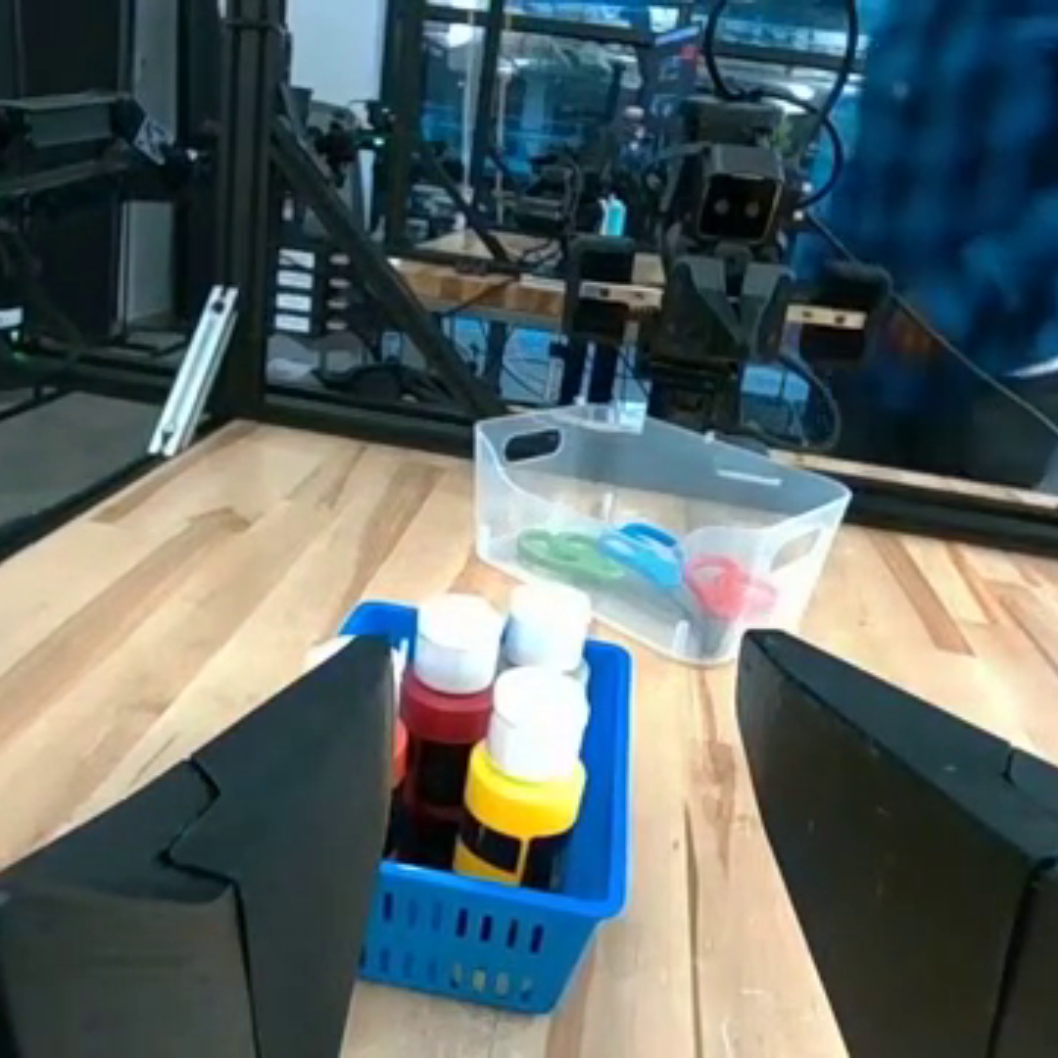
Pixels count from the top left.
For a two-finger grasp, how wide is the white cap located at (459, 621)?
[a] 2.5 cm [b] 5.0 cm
[a] 2.5 cm
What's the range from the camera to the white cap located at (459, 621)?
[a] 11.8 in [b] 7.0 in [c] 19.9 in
[a] 11.8 in
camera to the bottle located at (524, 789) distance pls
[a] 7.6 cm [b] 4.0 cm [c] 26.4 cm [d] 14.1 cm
[c] 26.4 cm
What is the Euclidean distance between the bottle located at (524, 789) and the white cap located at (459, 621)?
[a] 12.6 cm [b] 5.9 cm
[b] 5.9 cm
